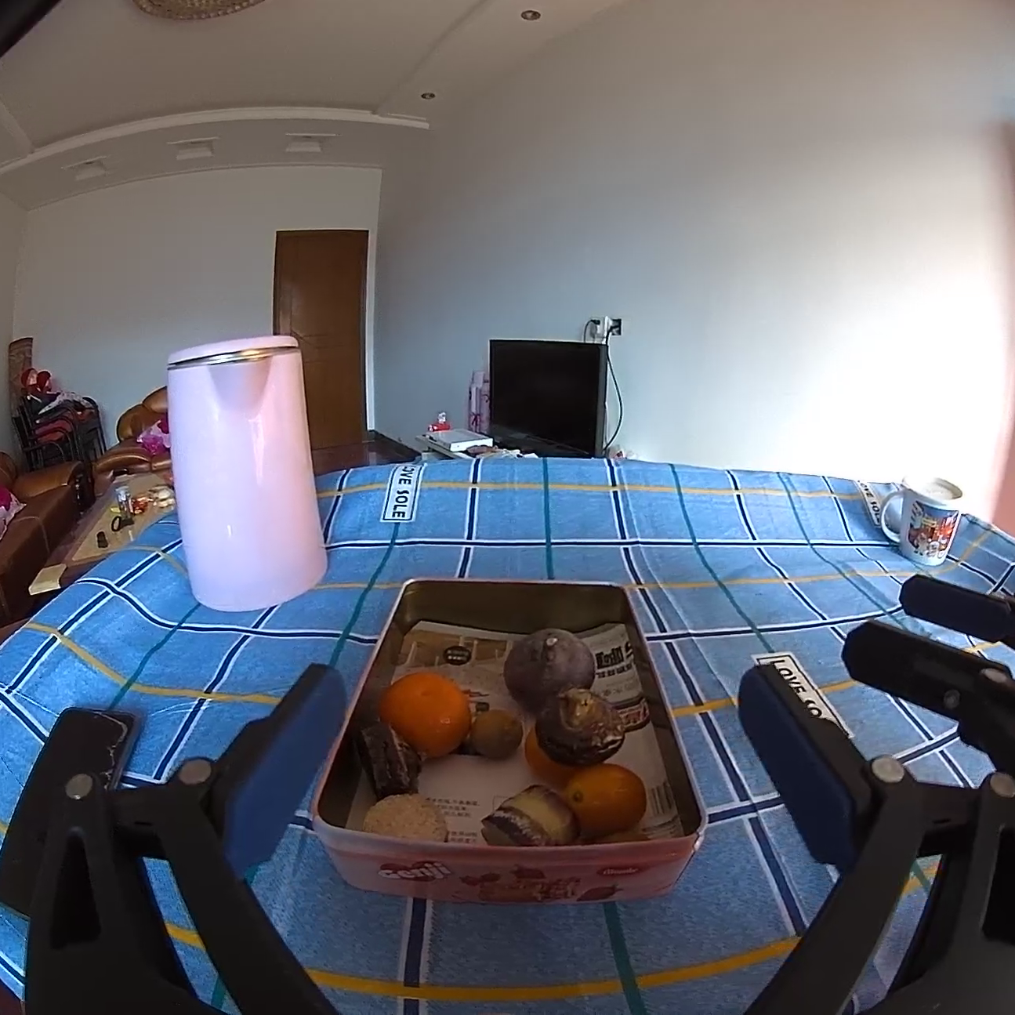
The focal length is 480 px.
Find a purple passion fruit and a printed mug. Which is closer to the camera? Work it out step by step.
Purple passion fruit: at (550, 671), depth ~ 24.5 cm
Printed mug: at (926, 518), depth ~ 45.0 cm
Depths: 24.5 < 45.0
Answer: purple passion fruit
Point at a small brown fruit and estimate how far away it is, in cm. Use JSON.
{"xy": [497, 734], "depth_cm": 22.6}
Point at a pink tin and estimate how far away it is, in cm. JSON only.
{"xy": [507, 863], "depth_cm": 13.9}
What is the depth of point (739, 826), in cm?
18.6
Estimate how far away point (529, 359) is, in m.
1.981
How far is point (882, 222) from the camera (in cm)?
85.6
